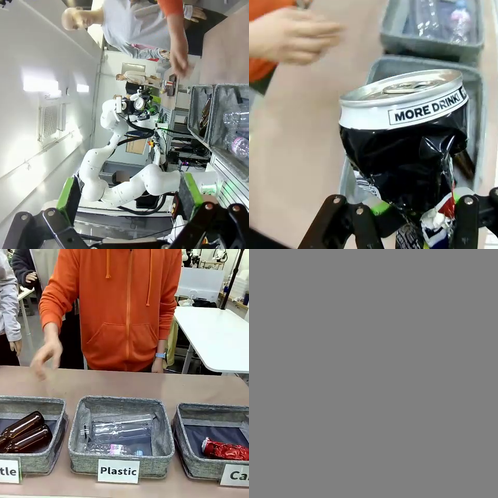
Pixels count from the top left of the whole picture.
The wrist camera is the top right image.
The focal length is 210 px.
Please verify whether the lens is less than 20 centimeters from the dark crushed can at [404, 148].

yes

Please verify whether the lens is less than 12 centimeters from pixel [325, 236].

yes

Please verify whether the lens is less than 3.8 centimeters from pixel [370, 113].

no

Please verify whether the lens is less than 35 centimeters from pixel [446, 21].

no

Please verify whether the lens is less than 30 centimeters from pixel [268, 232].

no

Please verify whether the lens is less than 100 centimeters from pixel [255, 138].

yes

